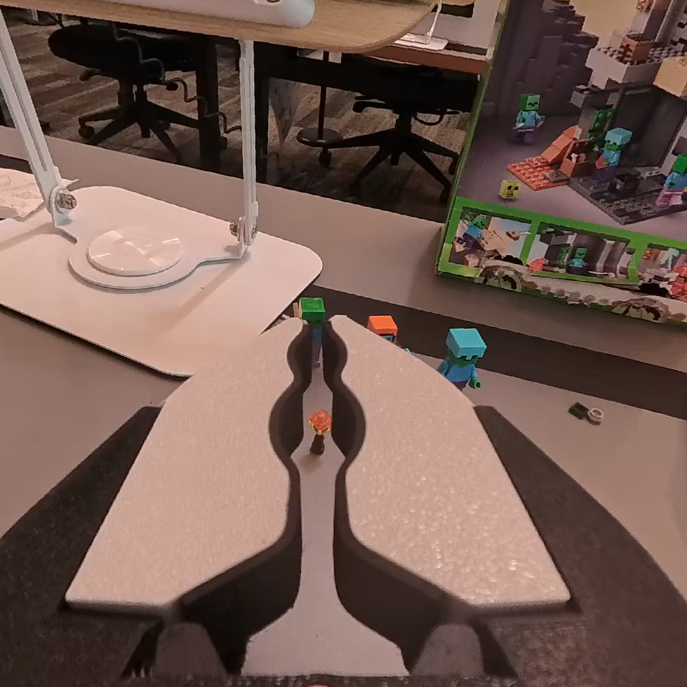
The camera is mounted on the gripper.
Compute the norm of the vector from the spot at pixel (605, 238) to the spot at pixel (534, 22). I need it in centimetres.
13.9cm
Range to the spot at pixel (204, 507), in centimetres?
7.4cm
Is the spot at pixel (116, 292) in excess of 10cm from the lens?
Yes
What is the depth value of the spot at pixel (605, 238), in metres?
0.356m
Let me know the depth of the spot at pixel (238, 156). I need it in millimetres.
2372mm
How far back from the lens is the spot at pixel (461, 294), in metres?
0.379m
